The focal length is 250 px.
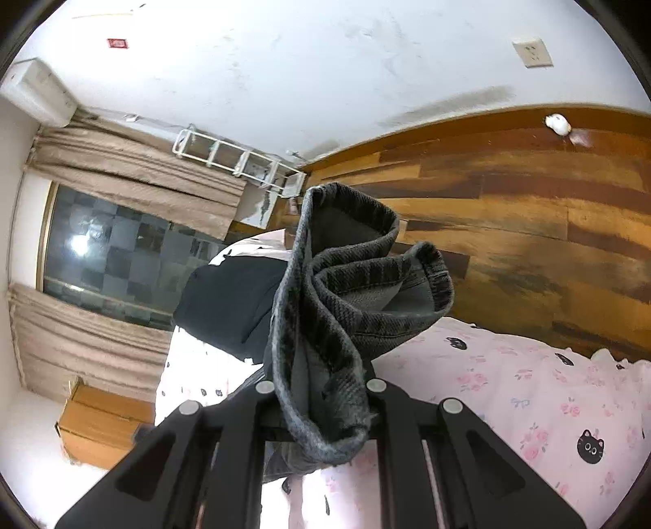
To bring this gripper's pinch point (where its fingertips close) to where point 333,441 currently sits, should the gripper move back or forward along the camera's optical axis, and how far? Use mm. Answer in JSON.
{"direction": "back", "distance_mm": 64}

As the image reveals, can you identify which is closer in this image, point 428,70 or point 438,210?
point 428,70

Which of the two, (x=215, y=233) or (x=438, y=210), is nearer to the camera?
(x=438, y=210)

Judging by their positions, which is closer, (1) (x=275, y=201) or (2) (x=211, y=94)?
(2) (x=211, y=94)

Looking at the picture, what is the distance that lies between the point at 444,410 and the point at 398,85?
0.938m

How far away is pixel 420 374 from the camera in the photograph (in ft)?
0.724

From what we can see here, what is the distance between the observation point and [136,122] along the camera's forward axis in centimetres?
125.8

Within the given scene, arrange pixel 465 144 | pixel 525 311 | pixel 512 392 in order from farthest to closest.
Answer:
pixel 465 144, pixel 525 311, pixel 512 392

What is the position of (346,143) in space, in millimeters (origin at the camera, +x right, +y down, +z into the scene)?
(147, -692, 1231)

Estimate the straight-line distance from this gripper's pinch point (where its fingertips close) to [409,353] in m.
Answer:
0.168

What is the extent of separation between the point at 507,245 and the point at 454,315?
25.8cm

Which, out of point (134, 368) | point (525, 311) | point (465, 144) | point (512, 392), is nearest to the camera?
point (512, 392)

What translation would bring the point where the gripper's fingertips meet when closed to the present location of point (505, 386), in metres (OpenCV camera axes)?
(0.171, 0.070, 0.038)

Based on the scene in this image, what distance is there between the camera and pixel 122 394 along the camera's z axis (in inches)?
65.06

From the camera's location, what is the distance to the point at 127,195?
1460 millimetres

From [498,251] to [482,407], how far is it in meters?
0.581

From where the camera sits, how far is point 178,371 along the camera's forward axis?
2.590 feet

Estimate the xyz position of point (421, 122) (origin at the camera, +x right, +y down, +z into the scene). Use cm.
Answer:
(41.1, -60.2, 82.6)

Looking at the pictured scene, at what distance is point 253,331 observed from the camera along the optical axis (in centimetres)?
57.7

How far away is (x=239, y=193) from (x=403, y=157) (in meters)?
1.328

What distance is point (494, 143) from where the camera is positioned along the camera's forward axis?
0.609m

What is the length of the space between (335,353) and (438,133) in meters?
1.031

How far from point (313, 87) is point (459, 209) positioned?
0.729 metres

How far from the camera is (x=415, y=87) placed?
0.638m

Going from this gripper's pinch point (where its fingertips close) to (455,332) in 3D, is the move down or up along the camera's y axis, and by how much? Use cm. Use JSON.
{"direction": "down", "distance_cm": 5.2}

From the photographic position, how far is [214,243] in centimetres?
197.8

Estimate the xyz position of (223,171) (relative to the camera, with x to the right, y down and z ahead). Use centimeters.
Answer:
(-74.7, -78.0, 174.6)
